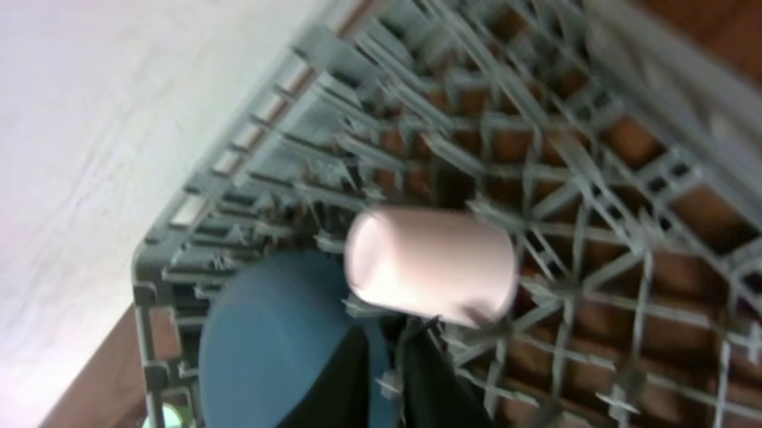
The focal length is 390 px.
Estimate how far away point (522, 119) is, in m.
0.281
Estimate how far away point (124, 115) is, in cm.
41.5
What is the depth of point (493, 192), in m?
0.297
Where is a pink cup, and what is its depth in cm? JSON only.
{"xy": [430, 266], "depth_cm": 20.4}
